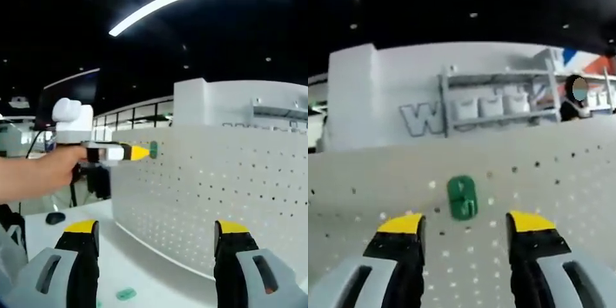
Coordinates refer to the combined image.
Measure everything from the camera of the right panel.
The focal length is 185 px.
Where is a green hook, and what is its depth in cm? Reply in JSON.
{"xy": [462, 197], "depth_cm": 15.8}
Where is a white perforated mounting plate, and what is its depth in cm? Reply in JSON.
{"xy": [565, 194], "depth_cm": 17.9}
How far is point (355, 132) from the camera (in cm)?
217.4
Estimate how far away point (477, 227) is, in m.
0.161
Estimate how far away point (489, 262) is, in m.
0.161
